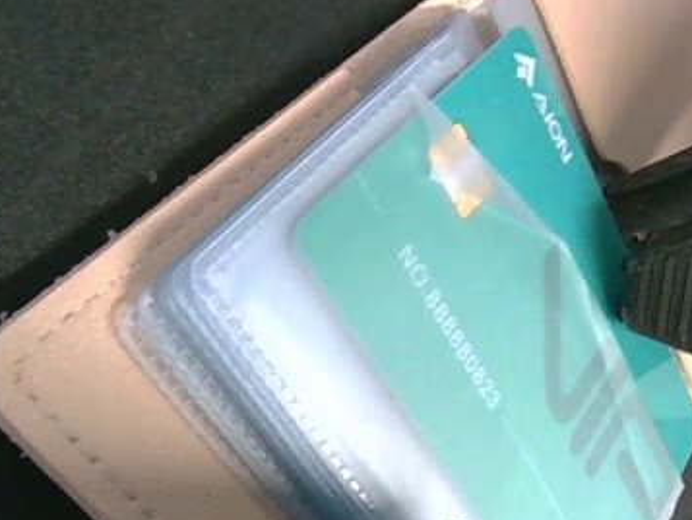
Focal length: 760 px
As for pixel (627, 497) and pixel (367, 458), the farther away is pixel (627, 497).
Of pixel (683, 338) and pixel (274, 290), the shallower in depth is pixel (274, 290).
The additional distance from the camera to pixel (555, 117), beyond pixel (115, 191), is 3.0 centimeters.
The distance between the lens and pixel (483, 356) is 10.4 centimeters.
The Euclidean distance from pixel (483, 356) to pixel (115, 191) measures 5.2 centimeters.
